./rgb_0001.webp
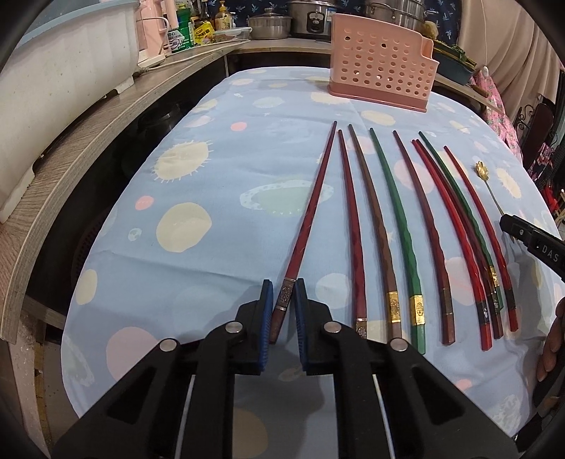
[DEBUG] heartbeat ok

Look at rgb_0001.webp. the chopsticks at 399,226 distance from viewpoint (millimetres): 150
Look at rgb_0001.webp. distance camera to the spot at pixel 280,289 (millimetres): 128
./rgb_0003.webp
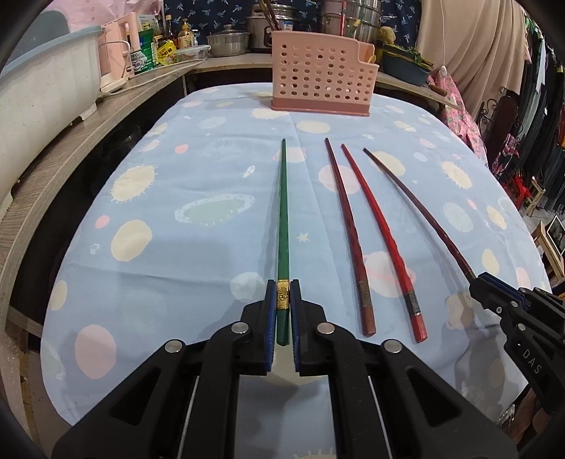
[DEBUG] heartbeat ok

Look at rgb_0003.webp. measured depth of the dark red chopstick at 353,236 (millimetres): 173
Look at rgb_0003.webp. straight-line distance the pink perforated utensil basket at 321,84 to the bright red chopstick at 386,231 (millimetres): 273
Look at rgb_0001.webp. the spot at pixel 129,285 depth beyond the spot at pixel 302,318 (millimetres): 44
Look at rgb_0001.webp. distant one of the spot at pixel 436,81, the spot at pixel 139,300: spot at pixel 436,81
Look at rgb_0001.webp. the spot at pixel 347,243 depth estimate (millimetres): 145
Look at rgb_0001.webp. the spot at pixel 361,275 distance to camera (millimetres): 130
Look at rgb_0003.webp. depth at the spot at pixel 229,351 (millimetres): 63
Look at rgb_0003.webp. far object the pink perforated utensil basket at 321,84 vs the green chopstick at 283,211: pink perforated utensil basket
